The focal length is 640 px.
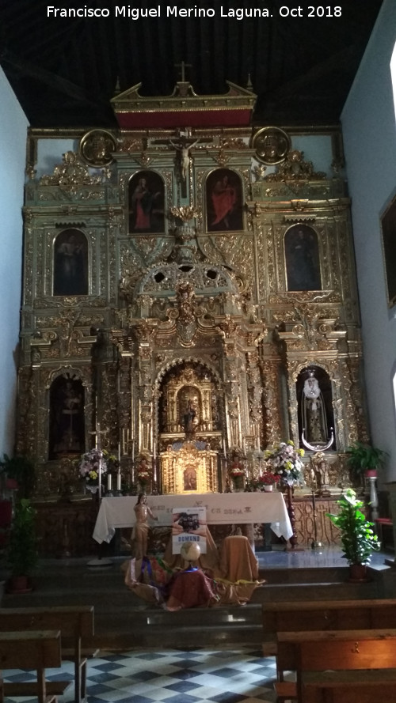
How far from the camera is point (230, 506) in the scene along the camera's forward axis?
1076 cm

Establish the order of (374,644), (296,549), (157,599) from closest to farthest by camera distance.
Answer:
(374,644) < (157,599) < (296,549)

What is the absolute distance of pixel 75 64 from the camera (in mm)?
15336

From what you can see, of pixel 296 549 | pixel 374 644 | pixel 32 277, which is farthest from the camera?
pixel 32 277

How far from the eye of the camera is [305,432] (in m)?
14.5

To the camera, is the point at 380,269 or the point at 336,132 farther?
the point at 336,132

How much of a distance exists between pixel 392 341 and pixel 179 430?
4989mm

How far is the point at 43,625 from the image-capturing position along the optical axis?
573 centimetres

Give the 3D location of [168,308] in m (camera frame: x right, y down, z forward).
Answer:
(-0.68, -0.98, 14.56)

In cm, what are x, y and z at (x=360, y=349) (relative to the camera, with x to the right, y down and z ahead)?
(381, -4, 1490)

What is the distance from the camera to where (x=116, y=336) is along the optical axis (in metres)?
14.5

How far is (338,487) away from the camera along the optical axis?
14.0 meters

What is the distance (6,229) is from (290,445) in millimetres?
7937

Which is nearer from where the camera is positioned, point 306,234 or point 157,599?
point 157,599

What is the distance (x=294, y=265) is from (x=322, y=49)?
5.05 m

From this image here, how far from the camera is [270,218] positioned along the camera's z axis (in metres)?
15.9

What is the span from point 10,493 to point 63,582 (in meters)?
3.98

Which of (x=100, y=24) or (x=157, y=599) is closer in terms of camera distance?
(x=157, y=599)

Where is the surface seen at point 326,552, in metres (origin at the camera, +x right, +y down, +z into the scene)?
(2.40, 3.75, 11.86)

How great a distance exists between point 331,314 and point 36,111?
902 centimetres

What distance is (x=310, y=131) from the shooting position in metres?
16.5

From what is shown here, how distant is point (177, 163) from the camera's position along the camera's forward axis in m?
16.2

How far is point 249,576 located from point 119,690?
11.0 ft
